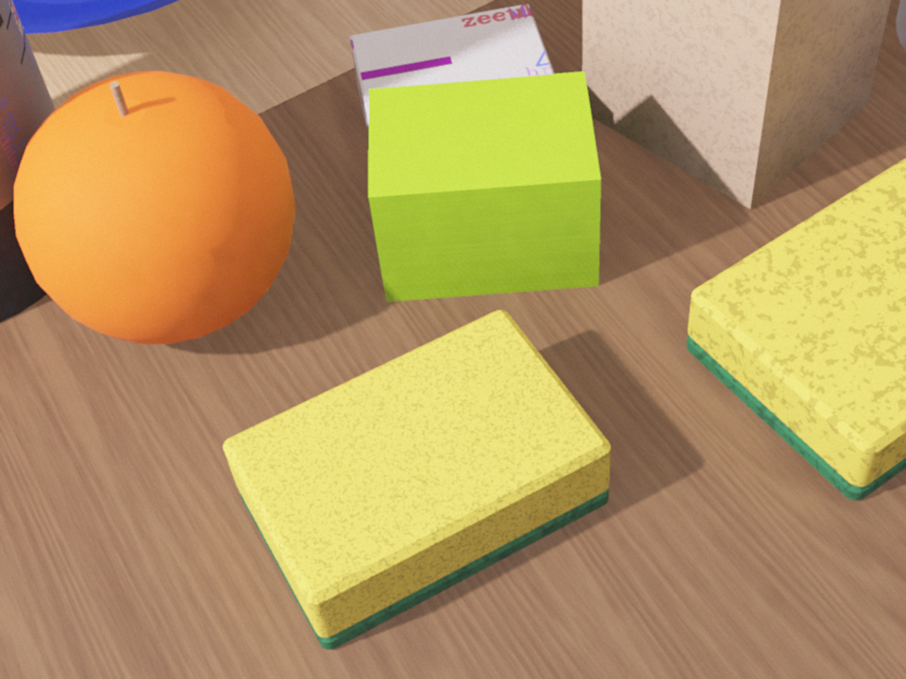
the camera and the point at [438, 223] less than 27 centimetres apart?
No
Which is farther from the spot the photo was taken from, the sponge @ [418, 475] or the point at [467, 288]? Answer in a sentence.
That would be the point at [467, 288].
How far is the block @ [484, 187] from me, looking through this camera? Answer in a sentence.
The depth is 37.8 centimetres.
Depth check: which is nearer the camera, the point at [51, 528] or the point at [358, 178]? Answer in a sentence.
The point at [51, 528] is nearer the lens.
